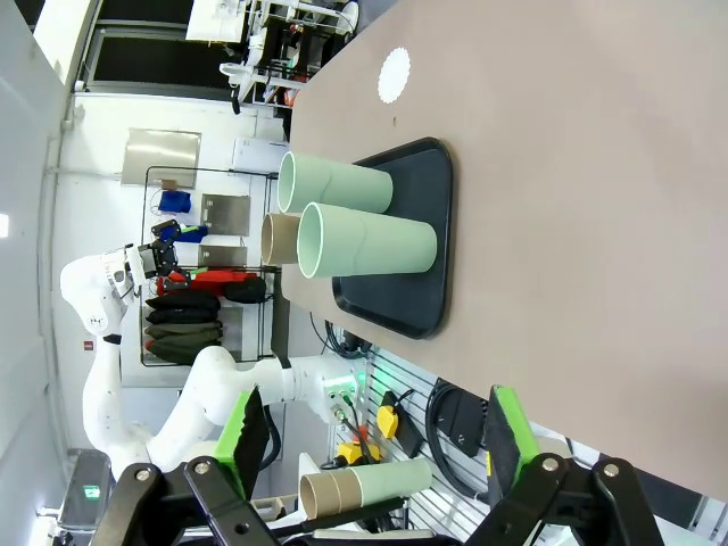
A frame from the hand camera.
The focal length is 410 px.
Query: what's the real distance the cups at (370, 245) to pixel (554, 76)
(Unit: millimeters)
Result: About 270 millimeters
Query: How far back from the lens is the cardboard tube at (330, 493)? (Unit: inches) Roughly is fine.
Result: About 26 inches
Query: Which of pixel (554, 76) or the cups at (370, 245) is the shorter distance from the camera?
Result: Pixel (554, 76)
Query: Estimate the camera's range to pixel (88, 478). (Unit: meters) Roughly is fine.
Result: About 3.47 meters
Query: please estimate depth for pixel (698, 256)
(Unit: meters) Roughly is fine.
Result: About 0.23 meters
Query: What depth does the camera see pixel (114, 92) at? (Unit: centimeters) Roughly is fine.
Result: About 351 centimeters
